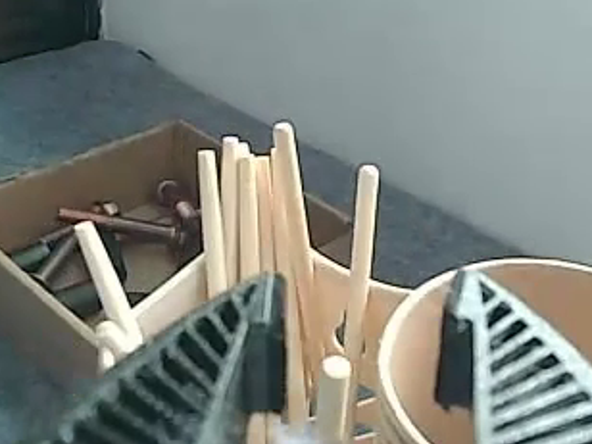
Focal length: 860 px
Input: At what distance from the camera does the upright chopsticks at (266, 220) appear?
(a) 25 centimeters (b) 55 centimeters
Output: a
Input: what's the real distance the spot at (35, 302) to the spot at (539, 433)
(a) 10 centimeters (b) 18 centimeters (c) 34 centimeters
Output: c
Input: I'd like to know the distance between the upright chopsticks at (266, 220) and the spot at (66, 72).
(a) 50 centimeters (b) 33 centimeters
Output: a
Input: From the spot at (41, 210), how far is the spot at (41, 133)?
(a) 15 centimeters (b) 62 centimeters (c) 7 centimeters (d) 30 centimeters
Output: a
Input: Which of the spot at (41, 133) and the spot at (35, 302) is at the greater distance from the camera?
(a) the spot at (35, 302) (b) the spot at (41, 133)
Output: b
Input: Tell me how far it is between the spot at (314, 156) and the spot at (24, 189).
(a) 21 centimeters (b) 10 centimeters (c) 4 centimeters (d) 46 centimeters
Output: a
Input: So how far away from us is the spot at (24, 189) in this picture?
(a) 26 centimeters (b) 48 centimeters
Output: b
